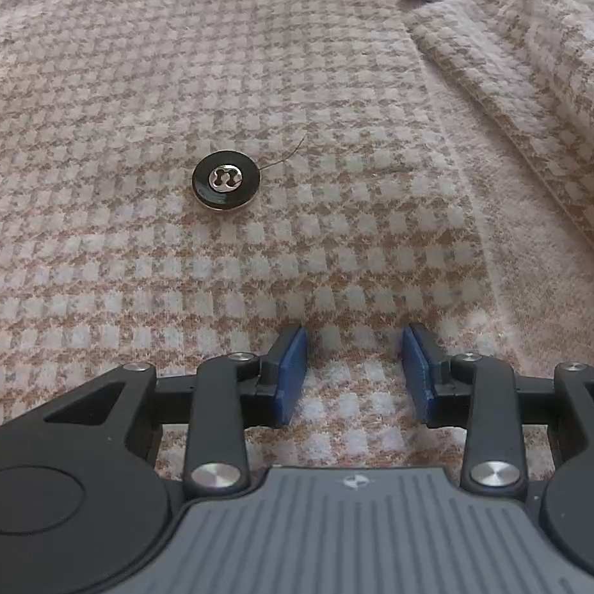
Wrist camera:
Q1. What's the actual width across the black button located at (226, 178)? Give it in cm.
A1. 2.4 centimeters.

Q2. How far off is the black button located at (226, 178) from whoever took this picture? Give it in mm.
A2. 159 millimeters.

